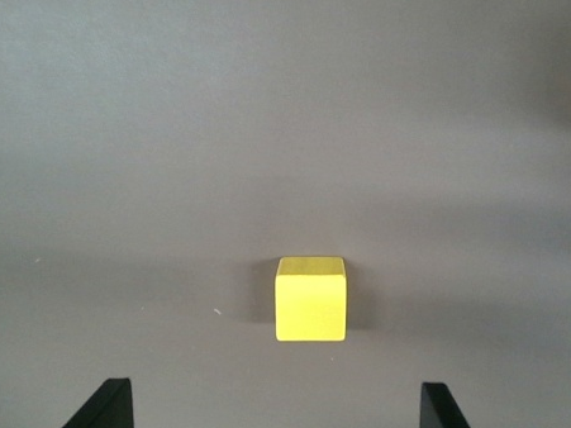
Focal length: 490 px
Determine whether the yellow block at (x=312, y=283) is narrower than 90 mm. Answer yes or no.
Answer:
yes
